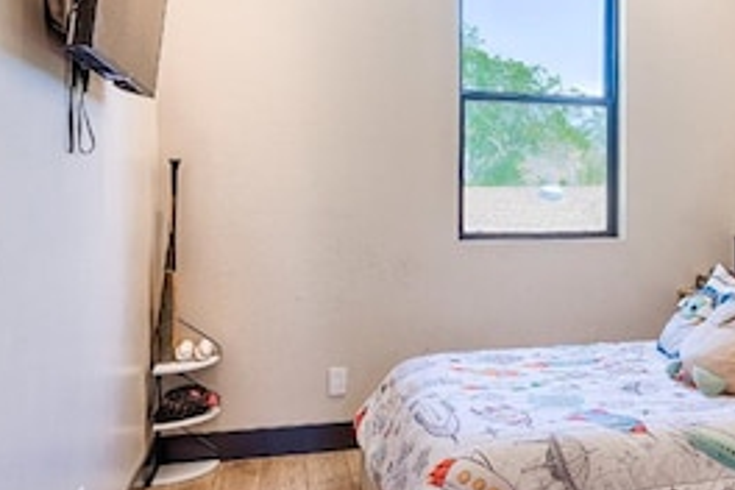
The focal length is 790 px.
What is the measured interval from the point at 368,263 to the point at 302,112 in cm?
80

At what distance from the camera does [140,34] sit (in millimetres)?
2386

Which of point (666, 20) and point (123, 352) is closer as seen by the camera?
point (123, 352)

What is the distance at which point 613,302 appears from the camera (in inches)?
162

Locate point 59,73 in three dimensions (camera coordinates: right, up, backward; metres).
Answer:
(-0.75, 0.44, -2.22)

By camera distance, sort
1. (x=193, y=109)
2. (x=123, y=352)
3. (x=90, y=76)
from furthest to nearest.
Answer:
(x=193, y=109) > (x=123, y=352) > (x=90, y=76)

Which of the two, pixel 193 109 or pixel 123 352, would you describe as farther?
pixel 193 109

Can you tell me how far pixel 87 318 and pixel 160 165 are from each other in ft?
4.70

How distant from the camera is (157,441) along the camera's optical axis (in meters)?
3.90

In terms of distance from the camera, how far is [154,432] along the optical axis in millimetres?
3827

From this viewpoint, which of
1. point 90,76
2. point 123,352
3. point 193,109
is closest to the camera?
point 90,76

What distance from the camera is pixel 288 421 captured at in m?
4.00

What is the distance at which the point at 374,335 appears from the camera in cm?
402

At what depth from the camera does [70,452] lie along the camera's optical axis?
2376mm

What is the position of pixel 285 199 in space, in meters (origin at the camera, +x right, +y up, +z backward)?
(-0.36, 0.23, -3.96)

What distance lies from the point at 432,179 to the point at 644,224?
120 cm

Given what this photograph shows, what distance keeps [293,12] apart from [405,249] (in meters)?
1.26

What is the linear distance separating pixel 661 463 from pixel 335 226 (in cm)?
219

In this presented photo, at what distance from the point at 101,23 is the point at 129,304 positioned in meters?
1.54

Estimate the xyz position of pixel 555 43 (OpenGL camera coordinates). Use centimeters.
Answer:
(102, 110, -413)

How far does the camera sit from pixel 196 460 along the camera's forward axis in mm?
3936

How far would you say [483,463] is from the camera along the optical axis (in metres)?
2.15

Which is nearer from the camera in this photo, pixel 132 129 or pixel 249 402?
pixel 132 129
